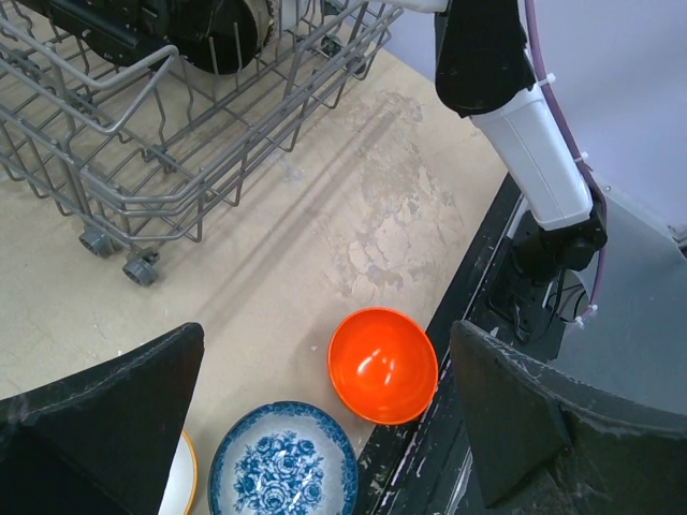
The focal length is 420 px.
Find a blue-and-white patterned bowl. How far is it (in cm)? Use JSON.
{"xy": [284, 461], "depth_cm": 37.6}
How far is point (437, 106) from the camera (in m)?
0.706
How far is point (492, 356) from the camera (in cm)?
10.7
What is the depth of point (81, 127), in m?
0.470
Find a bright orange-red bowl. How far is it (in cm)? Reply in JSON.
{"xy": [382, 358], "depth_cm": 43.5}
